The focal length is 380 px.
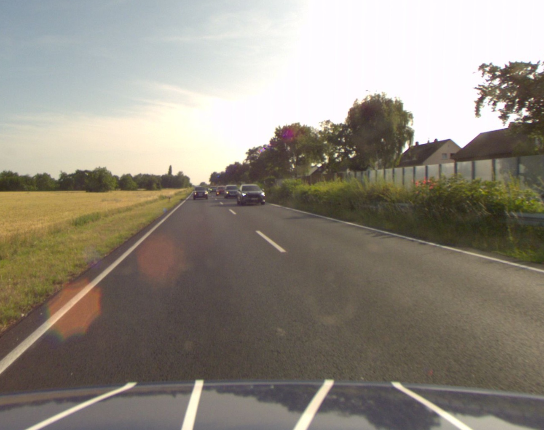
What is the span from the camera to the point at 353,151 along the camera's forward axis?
66.5 metres

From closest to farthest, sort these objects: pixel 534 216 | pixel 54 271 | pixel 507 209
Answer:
pixel 54 271 < pixel 534 216 < pixel 507 209

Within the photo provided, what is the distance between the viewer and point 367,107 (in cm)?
5322

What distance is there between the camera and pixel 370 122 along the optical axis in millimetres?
54310

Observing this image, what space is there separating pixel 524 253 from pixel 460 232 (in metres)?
2.65

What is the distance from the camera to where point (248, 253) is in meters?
9.43

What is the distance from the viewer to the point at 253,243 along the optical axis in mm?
11088

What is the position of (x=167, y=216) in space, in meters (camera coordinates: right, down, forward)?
(-5.72, 0.11, 19.99)

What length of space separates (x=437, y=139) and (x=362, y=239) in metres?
76.1

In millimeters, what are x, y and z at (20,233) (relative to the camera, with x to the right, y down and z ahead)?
(-9958, 782, 13579)

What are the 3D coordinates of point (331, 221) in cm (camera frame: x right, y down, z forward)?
(229, 21, 1706)

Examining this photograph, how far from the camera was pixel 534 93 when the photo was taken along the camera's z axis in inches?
1141

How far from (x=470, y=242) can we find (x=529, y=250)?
1616 millimetres

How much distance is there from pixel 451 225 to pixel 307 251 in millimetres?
5120

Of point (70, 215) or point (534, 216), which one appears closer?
point (534, 216)

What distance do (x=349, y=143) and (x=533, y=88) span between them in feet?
101

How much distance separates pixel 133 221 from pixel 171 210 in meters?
7.12

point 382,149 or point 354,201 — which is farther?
point 382,149

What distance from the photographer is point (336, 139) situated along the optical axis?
6040cm

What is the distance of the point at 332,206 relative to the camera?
65.5 ft

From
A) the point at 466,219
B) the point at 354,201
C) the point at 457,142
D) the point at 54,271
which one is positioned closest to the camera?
the point at 54,271

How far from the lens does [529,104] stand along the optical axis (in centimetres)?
3233

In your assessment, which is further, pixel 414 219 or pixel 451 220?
pixel 414 219
